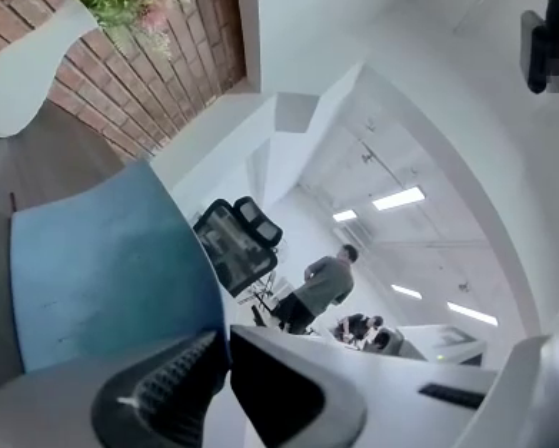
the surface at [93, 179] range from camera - 0.31 meters
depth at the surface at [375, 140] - 3.21 meters
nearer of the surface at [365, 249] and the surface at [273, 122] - The surface at [273, 122]
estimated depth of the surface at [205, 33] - 0.60 meters
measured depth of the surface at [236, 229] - 1.25 meters
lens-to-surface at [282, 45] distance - 0.80 meters
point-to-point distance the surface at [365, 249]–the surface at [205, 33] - 5.67 meters
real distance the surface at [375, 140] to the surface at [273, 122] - 2.54 meters
